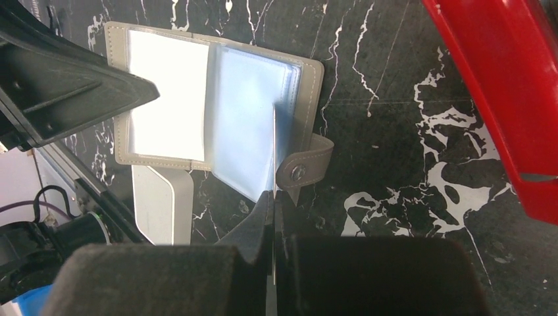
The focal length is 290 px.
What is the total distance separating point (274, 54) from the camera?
169mm

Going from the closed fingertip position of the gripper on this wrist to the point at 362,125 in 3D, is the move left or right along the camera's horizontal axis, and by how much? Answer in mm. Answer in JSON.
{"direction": "right", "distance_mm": 46}

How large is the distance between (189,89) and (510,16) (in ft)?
0.60

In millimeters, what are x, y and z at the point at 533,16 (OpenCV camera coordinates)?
(65, -37, 72)

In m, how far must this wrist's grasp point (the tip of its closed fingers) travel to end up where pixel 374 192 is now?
0.06

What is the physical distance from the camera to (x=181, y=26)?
0.697ft

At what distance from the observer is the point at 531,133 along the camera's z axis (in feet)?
0.28

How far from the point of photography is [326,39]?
0.495ft

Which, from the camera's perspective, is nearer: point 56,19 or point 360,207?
point 360,207

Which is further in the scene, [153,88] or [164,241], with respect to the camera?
[164,241]

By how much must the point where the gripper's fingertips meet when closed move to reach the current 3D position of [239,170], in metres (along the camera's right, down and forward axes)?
(-0.028, -0.012, 0.060)

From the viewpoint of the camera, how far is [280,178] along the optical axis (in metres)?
0.15

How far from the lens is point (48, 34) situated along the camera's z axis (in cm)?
19.1

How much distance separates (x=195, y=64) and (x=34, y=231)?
349mm

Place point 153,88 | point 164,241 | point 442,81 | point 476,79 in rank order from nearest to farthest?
1. point 476,79
2. point 442,81
3. point 153,88
4. point 164,241

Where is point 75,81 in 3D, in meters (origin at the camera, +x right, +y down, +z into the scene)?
(-0.135, -0.053, 0.187)

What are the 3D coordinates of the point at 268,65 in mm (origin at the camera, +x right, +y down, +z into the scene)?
(-6, -56, 168)

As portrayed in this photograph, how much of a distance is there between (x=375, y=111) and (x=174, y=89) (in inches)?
5.51

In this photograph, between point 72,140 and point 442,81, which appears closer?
point 442,81

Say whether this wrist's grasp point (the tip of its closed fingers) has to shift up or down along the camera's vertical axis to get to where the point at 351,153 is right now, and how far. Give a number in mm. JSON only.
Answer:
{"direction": "up", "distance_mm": 23}

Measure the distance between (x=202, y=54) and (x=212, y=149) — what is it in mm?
70

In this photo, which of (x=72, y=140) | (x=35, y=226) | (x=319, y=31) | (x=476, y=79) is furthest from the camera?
(x=72, y=140)

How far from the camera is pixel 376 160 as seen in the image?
15.5cm

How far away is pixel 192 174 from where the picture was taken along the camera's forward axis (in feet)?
0.87

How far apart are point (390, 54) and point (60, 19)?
0.38 metres

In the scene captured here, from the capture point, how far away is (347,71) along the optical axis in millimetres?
149

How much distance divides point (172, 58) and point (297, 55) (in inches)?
3.54
